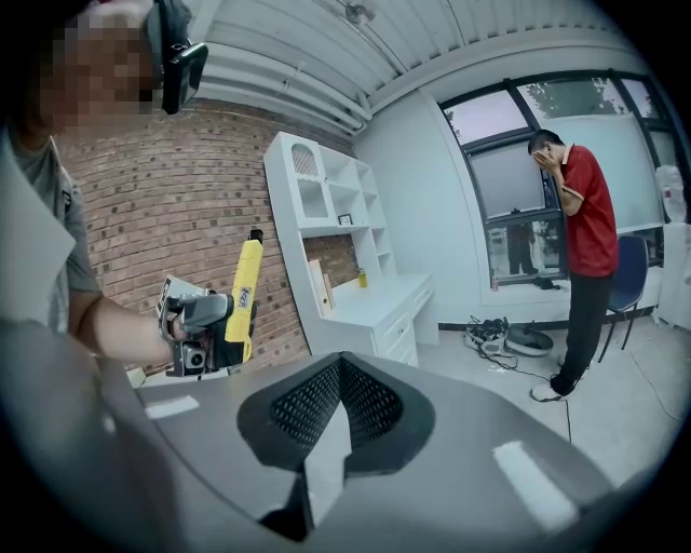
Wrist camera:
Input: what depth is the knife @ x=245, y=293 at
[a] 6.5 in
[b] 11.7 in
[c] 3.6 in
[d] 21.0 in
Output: [a] 6.5 in
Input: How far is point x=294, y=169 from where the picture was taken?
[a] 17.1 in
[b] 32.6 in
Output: [b] 32.6 in
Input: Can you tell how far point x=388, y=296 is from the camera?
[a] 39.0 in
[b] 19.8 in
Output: [a] 39.0 in
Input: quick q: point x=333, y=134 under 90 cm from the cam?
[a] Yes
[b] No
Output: [b] No
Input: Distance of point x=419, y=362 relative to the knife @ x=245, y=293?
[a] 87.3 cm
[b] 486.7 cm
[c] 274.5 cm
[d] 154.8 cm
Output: [d] 154.8 cm
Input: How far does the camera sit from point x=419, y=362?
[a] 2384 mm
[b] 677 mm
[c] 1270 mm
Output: [c] 1270 mm
